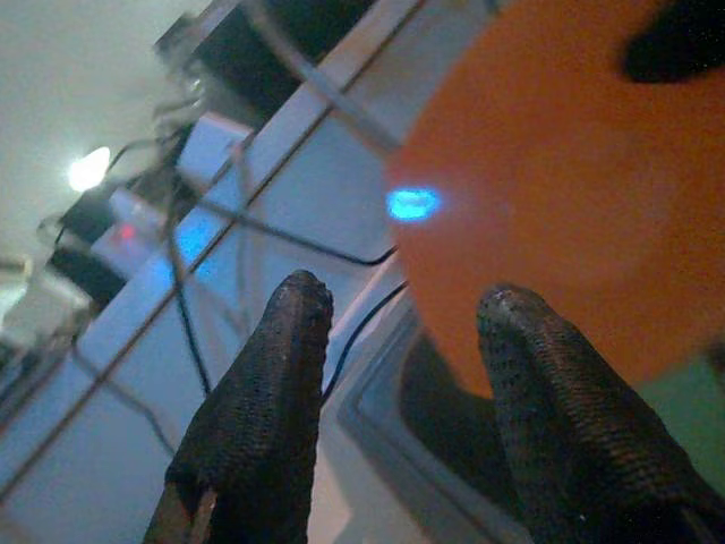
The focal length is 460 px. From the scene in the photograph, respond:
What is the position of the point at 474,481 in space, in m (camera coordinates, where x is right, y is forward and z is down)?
(0.062, 0.256, 0.117)

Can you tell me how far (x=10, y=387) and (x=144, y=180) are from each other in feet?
0.78

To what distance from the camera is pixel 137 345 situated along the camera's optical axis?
45.5cm

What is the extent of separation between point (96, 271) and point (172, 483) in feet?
1.70

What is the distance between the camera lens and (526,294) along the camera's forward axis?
9.1 cm

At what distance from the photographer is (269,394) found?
2.60 inches

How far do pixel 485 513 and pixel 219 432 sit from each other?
0.20 m

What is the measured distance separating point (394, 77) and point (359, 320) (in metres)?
0.29

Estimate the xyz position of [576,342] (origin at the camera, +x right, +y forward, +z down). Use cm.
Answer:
(3.5, 7.4, 1.1)

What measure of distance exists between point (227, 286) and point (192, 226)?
72 mm

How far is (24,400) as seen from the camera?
41.1cm

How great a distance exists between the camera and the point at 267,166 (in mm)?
485

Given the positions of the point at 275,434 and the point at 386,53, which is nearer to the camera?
the point at 275,434

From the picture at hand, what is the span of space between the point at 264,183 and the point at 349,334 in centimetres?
19.2

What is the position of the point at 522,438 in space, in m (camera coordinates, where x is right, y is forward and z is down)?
(0.027, 0.078, 0.028)

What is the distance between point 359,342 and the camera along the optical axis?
517 mm

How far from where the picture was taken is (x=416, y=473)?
29.2 cm

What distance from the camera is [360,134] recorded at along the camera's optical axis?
1.741 feet

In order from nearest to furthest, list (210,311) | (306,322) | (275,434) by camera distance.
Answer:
(275,434) → (306,322) → (210,311)

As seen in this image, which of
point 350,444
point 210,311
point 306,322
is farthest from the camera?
point 210,311

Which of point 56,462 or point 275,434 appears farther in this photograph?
point 56,462

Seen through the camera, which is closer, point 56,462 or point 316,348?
point 316,348

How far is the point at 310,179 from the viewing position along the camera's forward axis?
51.2cm
